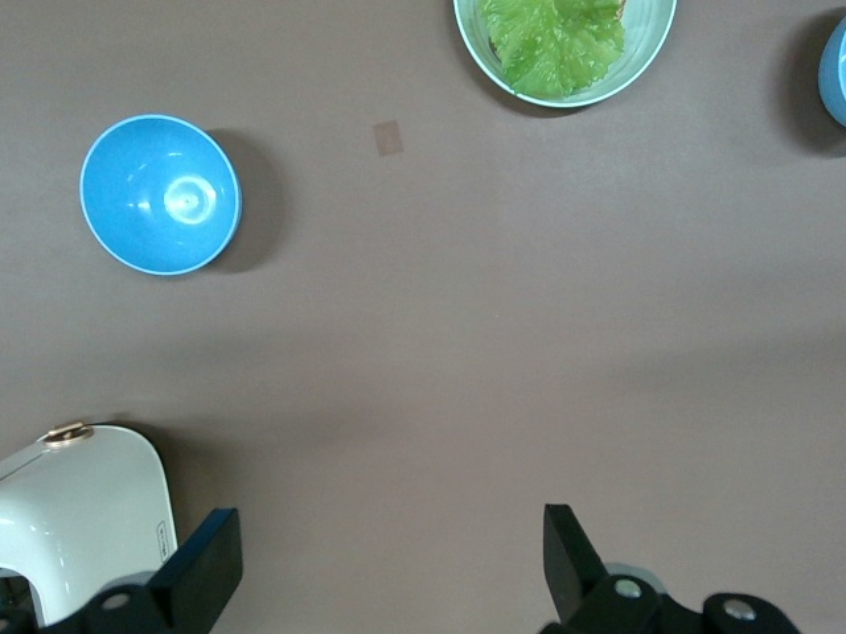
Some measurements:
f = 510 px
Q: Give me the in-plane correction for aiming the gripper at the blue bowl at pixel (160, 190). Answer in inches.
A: left: 9.4 inches / up: 6.2 inches
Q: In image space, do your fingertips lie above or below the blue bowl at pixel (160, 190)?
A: below
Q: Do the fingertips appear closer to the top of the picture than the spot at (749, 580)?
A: yes
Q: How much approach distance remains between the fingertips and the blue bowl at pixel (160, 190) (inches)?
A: 12.8 inches
